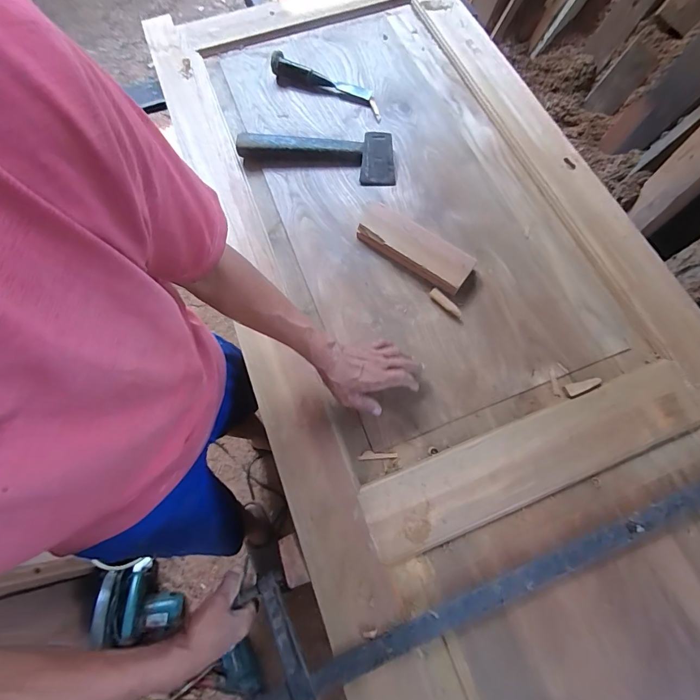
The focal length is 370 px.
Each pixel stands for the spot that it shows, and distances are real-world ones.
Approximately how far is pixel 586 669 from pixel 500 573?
0.485ft

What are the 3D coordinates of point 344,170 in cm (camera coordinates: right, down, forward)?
(-1.1, -38.1, 77.7)

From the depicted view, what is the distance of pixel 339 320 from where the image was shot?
68.7cm

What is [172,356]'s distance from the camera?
1.171ft

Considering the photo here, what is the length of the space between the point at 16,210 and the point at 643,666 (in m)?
0.80

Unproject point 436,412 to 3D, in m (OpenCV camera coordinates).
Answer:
(0.147, 0.103, 0.637)

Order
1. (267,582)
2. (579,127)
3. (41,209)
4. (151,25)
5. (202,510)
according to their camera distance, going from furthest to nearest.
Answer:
1. (579,127)
2. (151,25)
3. (202,510)
4. (267,582)
5. (41,209)

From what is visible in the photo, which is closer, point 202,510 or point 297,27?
point 202,510

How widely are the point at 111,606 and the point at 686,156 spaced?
1838 mm

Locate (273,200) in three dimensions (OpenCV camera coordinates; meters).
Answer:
(-0.158, -0.311, 0.764)

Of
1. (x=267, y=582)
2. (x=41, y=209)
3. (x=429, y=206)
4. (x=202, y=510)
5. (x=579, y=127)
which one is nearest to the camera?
(x=41, y=209)

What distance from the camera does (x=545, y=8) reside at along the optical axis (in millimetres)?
1068

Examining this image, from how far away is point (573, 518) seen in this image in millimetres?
576

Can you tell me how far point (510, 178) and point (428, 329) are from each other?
389 millimetres

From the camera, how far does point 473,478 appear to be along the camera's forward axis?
1.974ft

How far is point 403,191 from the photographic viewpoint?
0.76 metres

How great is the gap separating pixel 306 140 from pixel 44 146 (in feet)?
2.26

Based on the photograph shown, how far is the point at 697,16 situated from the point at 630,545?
1129mm

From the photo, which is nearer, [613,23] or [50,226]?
[50,226]

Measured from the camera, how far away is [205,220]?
0.37 m

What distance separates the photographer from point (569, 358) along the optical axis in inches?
25.89

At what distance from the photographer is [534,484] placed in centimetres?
59.6

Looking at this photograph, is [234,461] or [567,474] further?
[234,461]
